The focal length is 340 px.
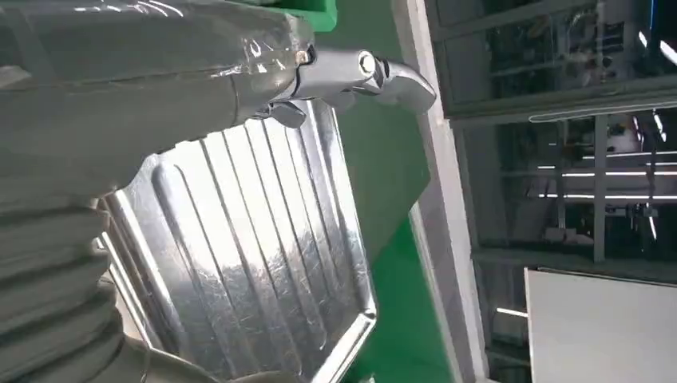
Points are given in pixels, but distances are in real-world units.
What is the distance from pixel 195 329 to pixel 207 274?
3.7 centimetres

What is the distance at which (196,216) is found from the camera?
9.26 inches

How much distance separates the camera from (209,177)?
9.63 inches

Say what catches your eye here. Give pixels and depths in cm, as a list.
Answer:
- ribbed tray [239,255]: 26.3 cm

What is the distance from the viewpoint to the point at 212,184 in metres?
0.246

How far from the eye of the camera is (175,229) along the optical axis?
0.731 feet

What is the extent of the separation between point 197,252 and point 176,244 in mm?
17

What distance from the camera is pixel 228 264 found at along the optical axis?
254 mm

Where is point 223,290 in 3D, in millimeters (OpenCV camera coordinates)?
(-88, 72, 249)

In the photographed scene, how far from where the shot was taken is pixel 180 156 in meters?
0.227

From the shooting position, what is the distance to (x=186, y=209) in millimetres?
229

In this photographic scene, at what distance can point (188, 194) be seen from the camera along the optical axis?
23.1 centimetres

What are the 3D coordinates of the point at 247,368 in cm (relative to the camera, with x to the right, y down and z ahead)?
(-7.4, 13.5, 26.0)
